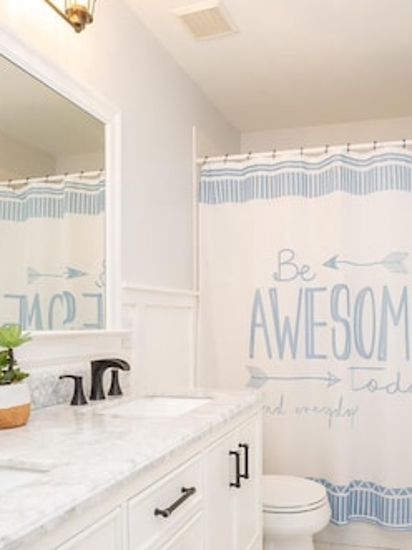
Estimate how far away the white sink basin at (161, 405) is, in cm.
158.3
